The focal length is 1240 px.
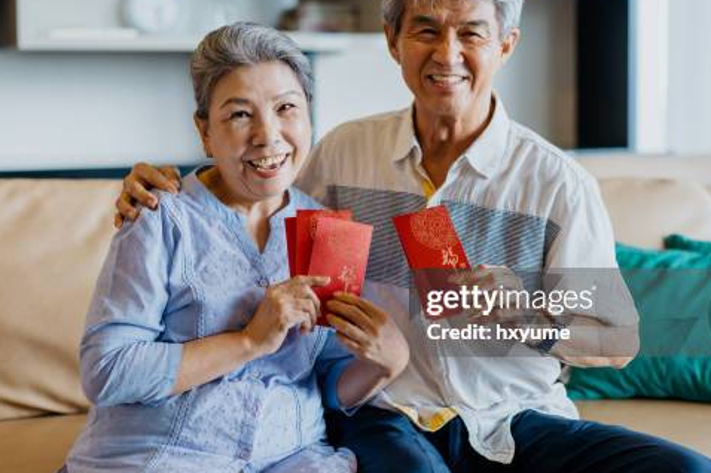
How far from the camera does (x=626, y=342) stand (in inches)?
81.5

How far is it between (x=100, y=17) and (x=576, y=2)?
1928 millimetres

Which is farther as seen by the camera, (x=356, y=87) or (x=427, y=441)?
(x=356, y=87)

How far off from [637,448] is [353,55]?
298cm

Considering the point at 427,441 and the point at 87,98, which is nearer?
the point at 427,441

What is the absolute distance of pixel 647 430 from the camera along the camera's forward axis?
2.42m

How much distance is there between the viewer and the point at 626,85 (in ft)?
15.4

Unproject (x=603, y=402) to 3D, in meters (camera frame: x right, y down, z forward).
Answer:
(0.52, 0.35, 2.62)

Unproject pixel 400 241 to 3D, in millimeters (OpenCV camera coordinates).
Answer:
(74, 8, 2030)

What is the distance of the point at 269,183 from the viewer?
1.87 meters

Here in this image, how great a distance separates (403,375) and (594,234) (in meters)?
0.39

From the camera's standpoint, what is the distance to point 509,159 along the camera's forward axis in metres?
2.12

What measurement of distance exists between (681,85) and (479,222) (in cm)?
308

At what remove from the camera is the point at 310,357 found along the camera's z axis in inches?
77.4

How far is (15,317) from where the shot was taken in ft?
7.65

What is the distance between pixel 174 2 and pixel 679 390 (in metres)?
2.31

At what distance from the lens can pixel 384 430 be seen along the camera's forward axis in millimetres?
1988

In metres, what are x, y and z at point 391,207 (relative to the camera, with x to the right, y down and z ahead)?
(0.06, -0.05, 2.15)

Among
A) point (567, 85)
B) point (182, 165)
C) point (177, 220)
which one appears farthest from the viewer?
point (567, 85)

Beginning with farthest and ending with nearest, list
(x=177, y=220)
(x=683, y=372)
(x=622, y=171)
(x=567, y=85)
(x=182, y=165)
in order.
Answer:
(x=567, y=85) > (x=182, y=165) > (x=622, y=171) > (x=683, y=372) > (x=177, y=220)

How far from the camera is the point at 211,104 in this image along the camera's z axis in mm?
1880

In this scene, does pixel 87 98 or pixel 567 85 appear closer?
pixel 87 98

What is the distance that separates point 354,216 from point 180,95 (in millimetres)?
2285
